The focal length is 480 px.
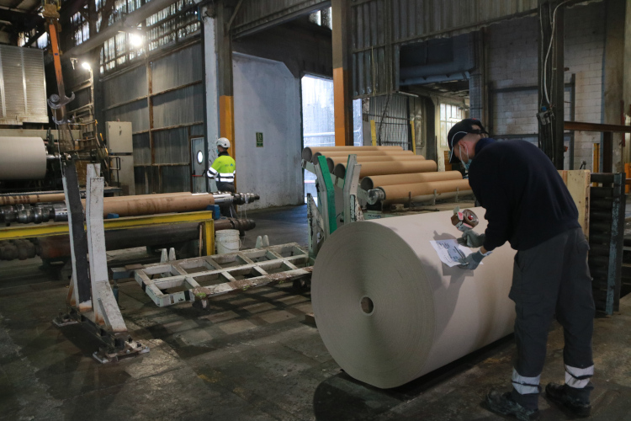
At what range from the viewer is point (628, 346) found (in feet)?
10.9

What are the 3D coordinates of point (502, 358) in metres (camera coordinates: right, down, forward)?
(1.24, 0.98, 3.17)

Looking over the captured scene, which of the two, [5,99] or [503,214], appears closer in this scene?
[503,214]

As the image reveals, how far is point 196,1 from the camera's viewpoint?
1250 cm

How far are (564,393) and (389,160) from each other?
374cm

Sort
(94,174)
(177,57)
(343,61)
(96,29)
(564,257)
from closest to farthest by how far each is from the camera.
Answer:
1. (564,257)
2. (94,174)
3. (343,61)
4. (177,57)
5. (96,29)

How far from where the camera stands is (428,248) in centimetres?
258

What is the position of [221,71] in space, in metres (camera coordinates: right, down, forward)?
(-2.44, -3.61, 12.48)

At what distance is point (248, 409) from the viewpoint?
257cm

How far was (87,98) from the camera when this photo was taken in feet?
63.8

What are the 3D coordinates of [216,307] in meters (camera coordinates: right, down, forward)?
(-0.94, 0.93, 4.57)

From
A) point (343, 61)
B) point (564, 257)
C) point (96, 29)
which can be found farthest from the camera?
point (96, 29)

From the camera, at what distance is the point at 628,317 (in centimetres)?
395

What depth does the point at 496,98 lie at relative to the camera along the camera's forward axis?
1258cm

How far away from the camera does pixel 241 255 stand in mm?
4992

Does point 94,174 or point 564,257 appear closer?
point 564,257

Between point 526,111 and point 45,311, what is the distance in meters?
11.5

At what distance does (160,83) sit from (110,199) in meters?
10.5

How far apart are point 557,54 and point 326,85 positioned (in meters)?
9.86

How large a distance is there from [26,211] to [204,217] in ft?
6.38

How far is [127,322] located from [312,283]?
78.2 inches

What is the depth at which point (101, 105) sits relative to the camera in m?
18.8

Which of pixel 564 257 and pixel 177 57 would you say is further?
pixel 177 57
